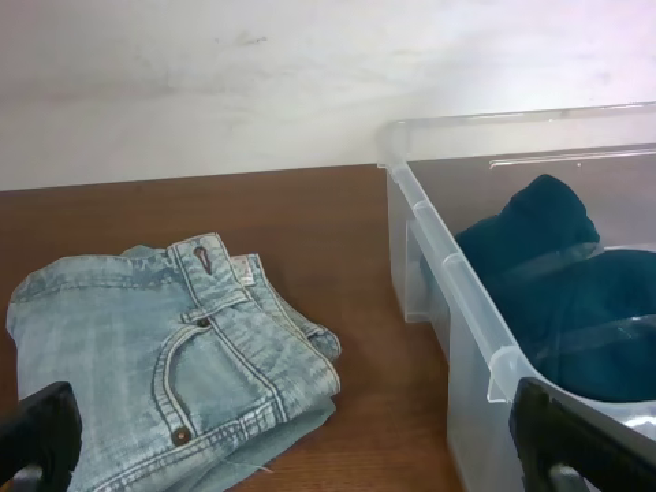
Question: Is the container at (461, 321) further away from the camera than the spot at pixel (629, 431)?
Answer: Yes

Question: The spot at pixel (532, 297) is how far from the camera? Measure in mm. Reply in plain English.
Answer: The distance from the camera to the spot at pixel (532, 297) is 277 mm.

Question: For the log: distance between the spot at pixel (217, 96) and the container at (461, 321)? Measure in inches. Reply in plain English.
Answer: The spot at pixel (217, 96) and the container at (461, 321) are 19.0 in apart.

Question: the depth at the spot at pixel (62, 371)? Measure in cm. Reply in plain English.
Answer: Along the camera's viewing axis, the spot at pixel (62, 371) is 26.8 cm out.

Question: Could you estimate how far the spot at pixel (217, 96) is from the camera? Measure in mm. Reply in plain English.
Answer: The spot at pixel (217, 96) sits 560 mm from the camera.

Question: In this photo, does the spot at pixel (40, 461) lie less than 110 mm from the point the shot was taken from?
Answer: Yes

